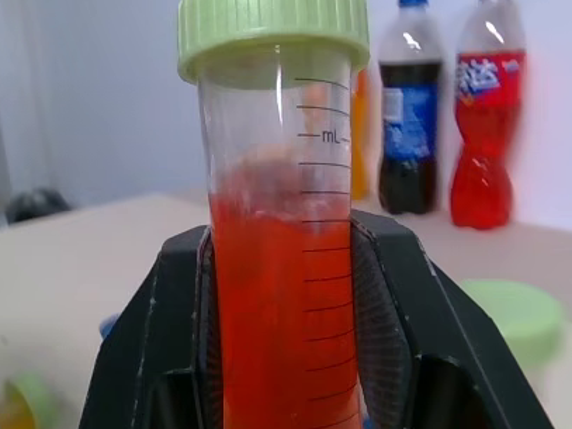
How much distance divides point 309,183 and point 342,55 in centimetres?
2.1

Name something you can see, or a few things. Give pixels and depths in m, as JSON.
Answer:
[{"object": "bottles", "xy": [411, 114], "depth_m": 0.618}]

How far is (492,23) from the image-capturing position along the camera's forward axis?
0.555 metres

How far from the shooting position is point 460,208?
604 millimetres

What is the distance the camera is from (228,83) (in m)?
0.084

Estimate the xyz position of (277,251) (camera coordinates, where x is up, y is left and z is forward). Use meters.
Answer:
(-0.006, 0.001, 0.086)

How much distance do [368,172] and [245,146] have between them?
649 mm

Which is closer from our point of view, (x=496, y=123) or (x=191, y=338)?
(x=191, y=338)

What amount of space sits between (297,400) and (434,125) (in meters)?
0.575

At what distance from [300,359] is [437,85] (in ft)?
1.898

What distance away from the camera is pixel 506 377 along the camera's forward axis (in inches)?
2.69

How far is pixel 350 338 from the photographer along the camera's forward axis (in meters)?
0.095

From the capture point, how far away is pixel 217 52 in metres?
0.083

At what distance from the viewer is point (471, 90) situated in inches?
22.14

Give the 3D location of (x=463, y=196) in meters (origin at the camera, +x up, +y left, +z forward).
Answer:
(0.019, -0.183, 0.600)

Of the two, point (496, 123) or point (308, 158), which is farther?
point (496, 123)

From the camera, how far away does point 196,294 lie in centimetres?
7.7
